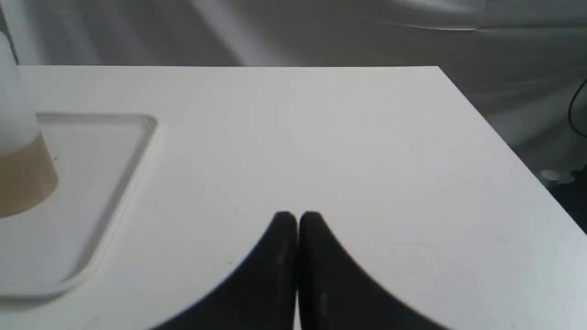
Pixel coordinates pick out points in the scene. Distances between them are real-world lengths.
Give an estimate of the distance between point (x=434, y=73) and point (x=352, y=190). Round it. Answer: 0.40m
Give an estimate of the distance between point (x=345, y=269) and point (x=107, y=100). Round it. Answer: 0.55m
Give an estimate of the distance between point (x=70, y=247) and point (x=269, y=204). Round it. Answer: 0.18m
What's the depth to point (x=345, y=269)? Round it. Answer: 0.08m
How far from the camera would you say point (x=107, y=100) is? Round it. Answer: 0.56m
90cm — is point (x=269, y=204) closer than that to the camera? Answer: yes
